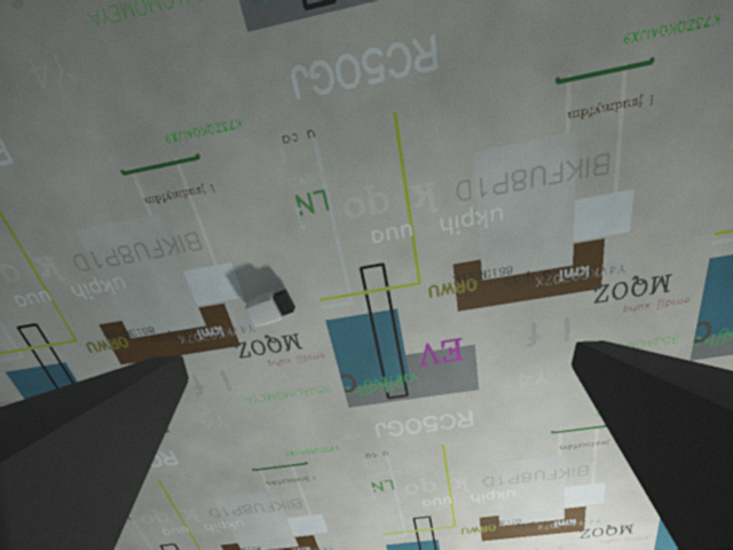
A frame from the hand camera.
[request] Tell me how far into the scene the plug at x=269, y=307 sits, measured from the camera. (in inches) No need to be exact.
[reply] 8 inches.
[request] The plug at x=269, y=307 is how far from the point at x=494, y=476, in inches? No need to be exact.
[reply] 9 inches.
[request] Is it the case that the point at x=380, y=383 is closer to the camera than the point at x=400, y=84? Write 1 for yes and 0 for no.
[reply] 0
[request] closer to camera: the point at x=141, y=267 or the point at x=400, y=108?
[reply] The point at x=400, y=108.
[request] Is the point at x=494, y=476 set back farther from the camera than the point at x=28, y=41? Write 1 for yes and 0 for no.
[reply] 1
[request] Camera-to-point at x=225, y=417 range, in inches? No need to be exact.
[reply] 10 inches.
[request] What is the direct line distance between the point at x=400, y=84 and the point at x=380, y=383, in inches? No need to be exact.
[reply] 7 inches.
